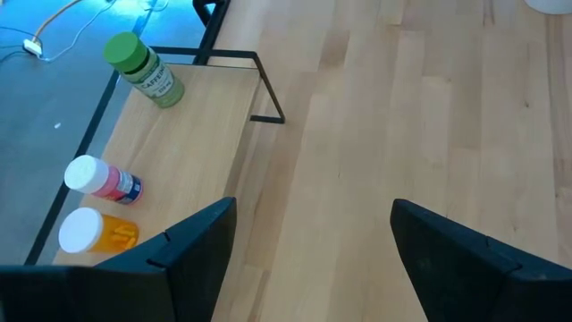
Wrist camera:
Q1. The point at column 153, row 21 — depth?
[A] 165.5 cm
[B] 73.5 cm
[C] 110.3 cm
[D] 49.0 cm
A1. [A]

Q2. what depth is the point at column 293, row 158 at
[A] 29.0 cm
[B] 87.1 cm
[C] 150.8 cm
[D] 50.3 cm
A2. [D]

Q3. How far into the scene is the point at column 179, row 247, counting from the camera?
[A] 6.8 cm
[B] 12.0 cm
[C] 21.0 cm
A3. [A]

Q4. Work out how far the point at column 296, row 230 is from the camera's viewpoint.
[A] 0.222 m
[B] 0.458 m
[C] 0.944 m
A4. [B]

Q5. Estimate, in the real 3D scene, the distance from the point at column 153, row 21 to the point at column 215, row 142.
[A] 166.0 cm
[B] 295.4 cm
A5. [A]

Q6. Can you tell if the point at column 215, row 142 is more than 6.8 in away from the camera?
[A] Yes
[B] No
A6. [A]

